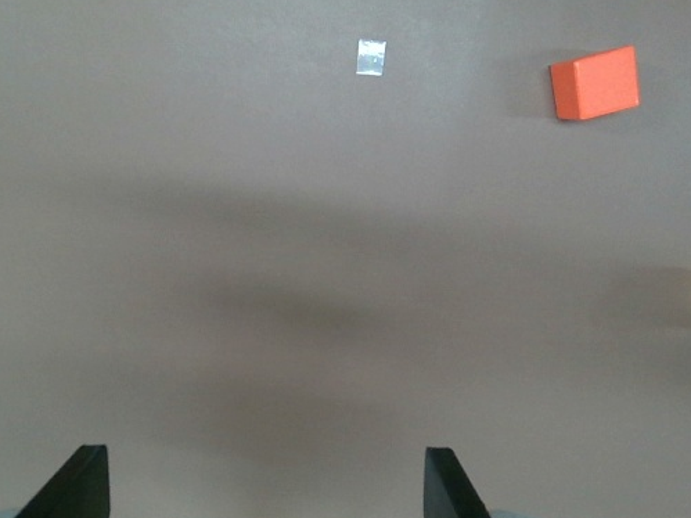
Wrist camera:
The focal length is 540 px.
Lateral offset, tool tip to the red block, in inches?
Best guess: 10.1 in to the right.
What's the approach-axis offset to the red block from the fingertips, in inches?
11.8 in more.
